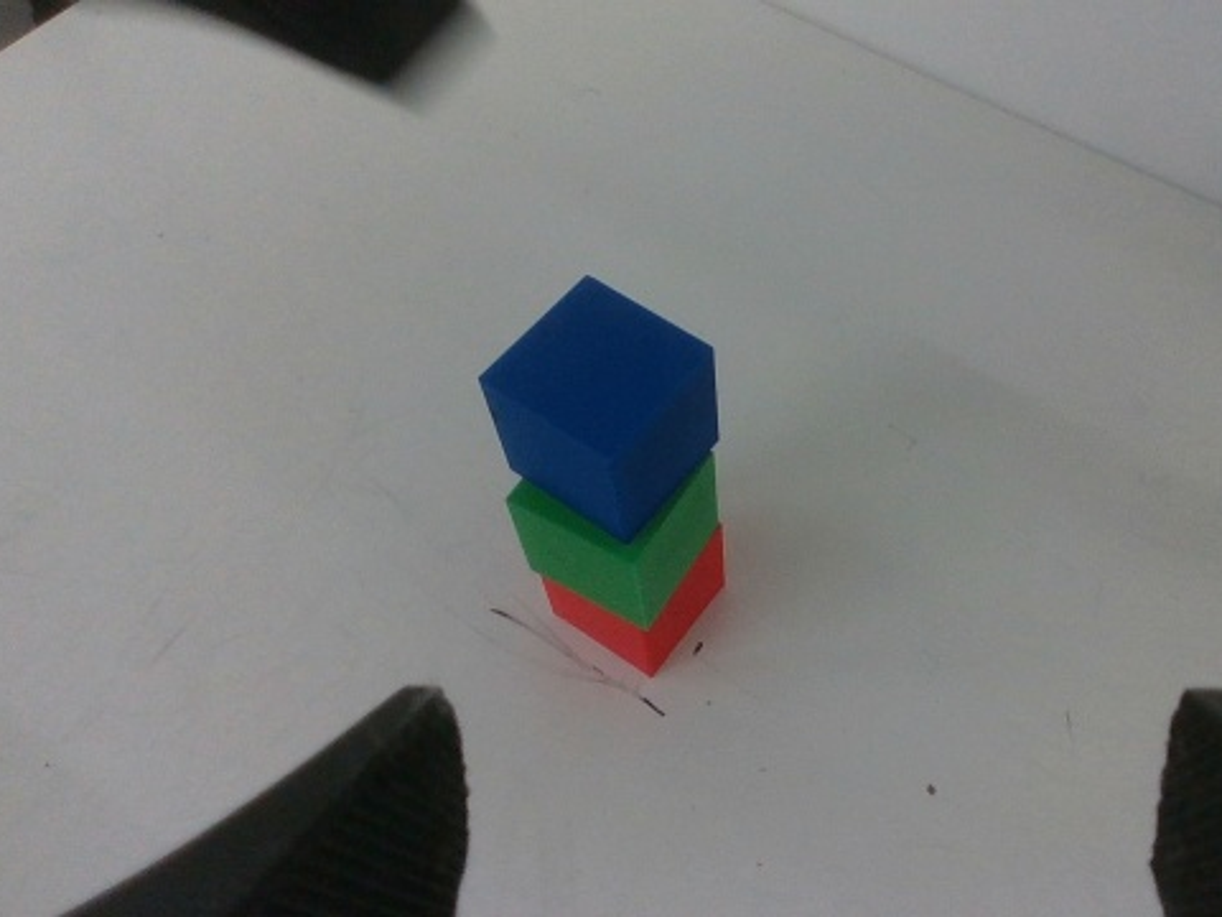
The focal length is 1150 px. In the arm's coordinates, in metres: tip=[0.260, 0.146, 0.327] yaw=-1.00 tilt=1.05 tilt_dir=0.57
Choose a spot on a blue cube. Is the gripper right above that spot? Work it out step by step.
Blue cube: at (599, 385)
Where the gripper would land: below the picture
Error right in the picture ≈ -0.054 m
Error up in the picture ≈ 0.187 m
Picture right, in the arm's axes = (cos(yaw), sin(yaw)) = (cos(-1.00), sin(-1.00)) = (0.540, -0.841)
Picture up, in the arm's axes = (-sin(yaw), cos(yaw)) = (0.841, 0.540)
Move = error right · picture right + error up · picture up = -0.054 · (0.540, -0.841) + 0.187 · (0.841, 0.540) = (0.128, 0.146) m
Target = tip + move = (0.260, 0.146) + (0.128, 0.146) = (0.388, 0.292) m
Length of the move = √(0.128² + 0.146²) = 0.194 m
Lined up (within 0.02 m)? 0.194 ≥ 0.02, so no
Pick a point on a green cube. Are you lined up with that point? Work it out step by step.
Green cube: at (617, 571)
Where the gripper would land: below the picture
Error right in the picture ≈ -0.053 m
Error up in the picture ≈ 0.167 m
Picture right, in the arm's axes = (cos(yaw), sin(yaw)) = (cos(-1.00), sin(-1.00)) = (0.540, -0.841)
Picture up, in the arm's axes = (-sin(yaw), cos(yaw)) = (0.841, 0.540)
Move = error right · picture right + error up · picture up = -0.053 · (0.540, -0.841) + 0.167 · (0.841, 0.540) = (0.112, 0.135) m
Target = tip + move = (0.260, 0.146) + (0.112, 0.135) = (0.372, 0.281) m
Length of the move = √(0.112² + 0.135²) = 0.175 m
Lined up (within 0.02 m)? 0.175 ≥ 0.02, so no
